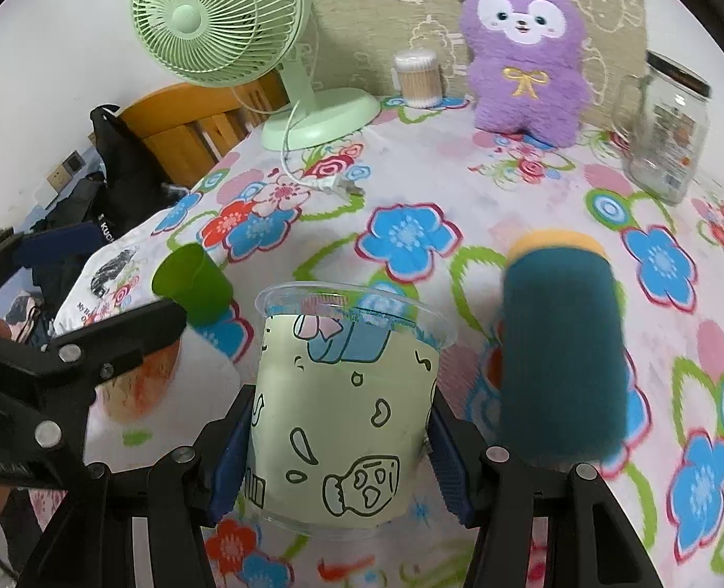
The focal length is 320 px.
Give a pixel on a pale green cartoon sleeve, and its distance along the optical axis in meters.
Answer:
[342,414], 0.077 meters

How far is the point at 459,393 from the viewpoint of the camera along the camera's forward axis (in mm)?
161

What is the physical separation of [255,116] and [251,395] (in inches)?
22.79

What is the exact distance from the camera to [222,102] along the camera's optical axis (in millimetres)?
506

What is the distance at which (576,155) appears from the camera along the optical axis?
0.260 metres

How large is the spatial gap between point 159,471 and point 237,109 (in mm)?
675

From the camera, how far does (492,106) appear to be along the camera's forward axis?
277 mm

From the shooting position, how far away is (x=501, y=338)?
0.174 metres

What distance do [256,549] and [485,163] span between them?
1.153ft

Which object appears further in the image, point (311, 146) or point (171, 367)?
point (311, 146)

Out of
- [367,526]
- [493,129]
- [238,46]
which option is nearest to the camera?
[367,526]

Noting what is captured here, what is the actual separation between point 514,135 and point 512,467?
1.145 ft

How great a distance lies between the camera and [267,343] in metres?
0.095

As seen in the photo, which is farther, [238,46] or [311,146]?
[311,146]

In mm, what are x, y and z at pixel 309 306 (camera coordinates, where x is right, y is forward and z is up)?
(-15, 90, -4)

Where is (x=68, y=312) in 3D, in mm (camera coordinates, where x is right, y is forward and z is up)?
(-532, 396, -26)

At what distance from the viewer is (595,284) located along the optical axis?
0.121 m

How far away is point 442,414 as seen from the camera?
0.301ft
